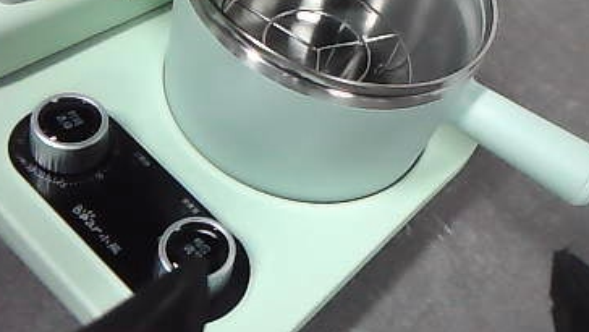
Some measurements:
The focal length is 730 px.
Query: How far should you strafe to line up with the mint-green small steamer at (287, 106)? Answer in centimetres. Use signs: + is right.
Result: -4.0
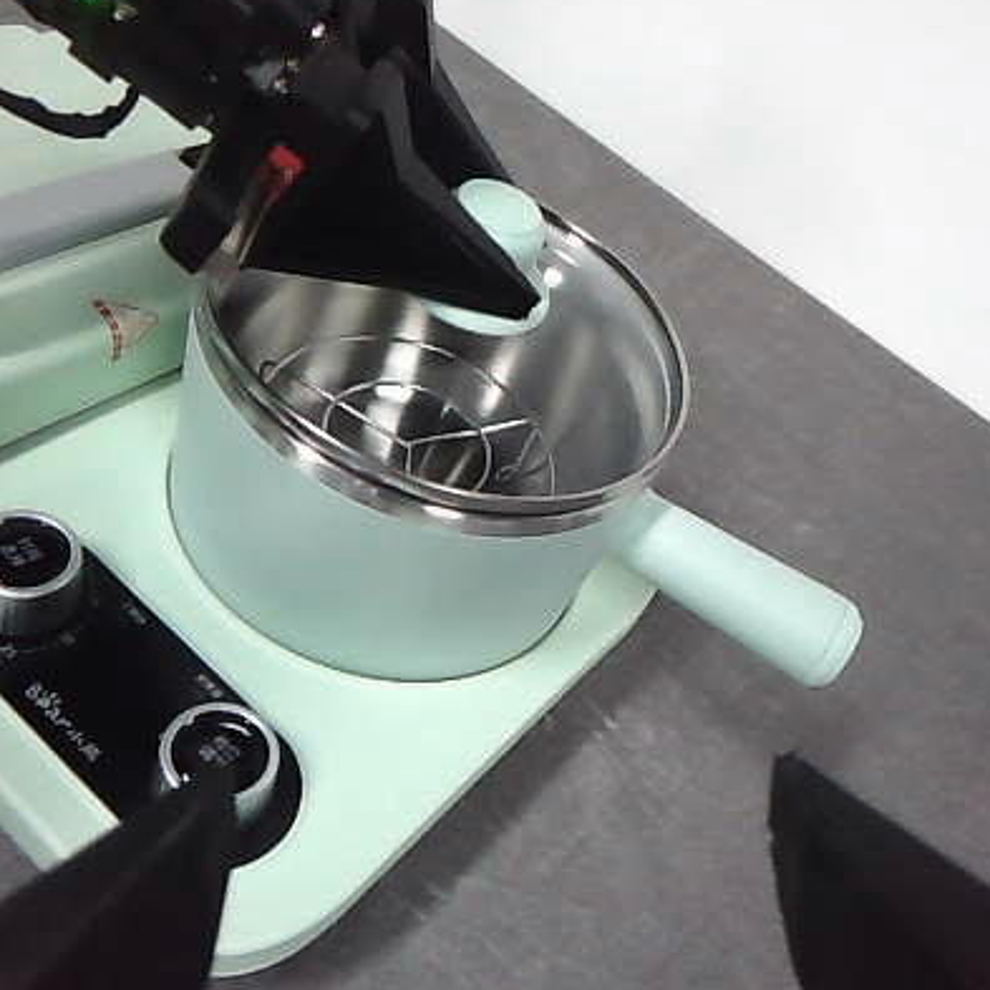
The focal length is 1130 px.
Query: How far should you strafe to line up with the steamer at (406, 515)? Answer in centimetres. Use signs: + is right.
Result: -2.6
